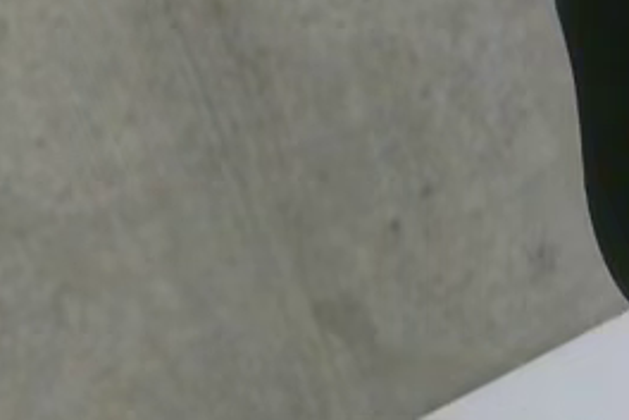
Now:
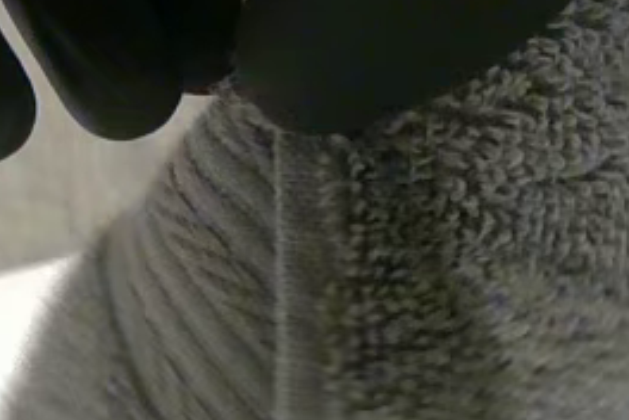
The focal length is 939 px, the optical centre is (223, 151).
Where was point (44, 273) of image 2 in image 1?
out of view
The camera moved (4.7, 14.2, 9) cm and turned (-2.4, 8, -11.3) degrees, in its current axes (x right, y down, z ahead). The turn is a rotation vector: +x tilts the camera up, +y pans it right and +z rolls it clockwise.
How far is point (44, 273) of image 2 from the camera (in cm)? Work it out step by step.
Same point in image 1: out of view, so can't triangulate
Depth by eye ~ 62.9 cm
